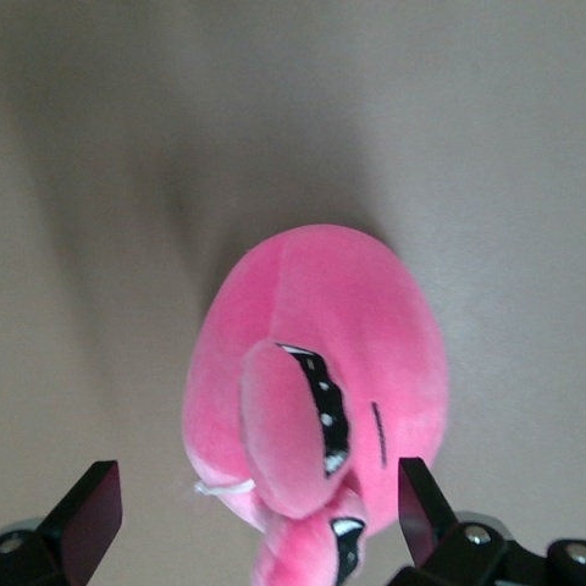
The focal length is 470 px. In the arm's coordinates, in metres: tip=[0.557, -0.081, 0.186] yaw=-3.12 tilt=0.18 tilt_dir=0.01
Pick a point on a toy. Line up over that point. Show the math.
Toy: pixel (319, 379)
Going straight down, the gripper lands at: (260, 467)
Offset right in the image ≈ 0.018 m
Offset up in the image ≈ 0.024 m
Image right, in the arm's axes = (cos(yaw), sin(yaw)) = (cos(-3.12), sin(-3.12)) = (-1.000, -0.022)
Image up, in the arm's axes = (-sin(yaw), cos(yaw)) = (0.022, -1.000)
Move = offset right * image right + offset up * image up = 0.018 * (-1.000, -0.022) + 0.024 * (0.022, -1.000) = (-0.017, -0.024) m
Target = tip + move = (0.557, -0.081) + (-0.017, -0.024) = (0.540, -0.105) m
Distance to move = sqrt((-0.017)^2 + (-0.024)^2) = 0.029 m
Lined up already (within 0.02 m)? 0.029 >= 0.02, so no
